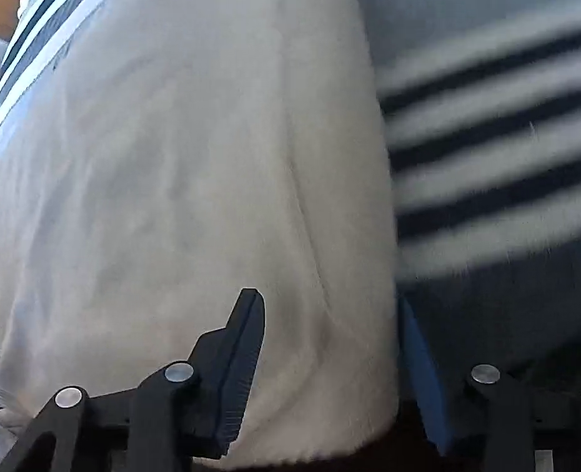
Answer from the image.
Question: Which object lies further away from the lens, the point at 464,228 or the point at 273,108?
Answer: The point at 273,108 is further away.

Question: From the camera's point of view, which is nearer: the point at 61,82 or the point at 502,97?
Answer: The point at 502,97, by the look of it.

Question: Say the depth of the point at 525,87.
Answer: About 0.113 metres from the camera.

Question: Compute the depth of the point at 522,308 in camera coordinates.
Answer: That's 0.112 metres.

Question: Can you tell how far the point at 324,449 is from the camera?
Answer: Looks like 0.130 metres.

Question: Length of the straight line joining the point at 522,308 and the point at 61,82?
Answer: That's roughly 0.415 metres.

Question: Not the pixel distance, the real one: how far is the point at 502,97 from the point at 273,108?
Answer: Somewhere around 0.092 metres.

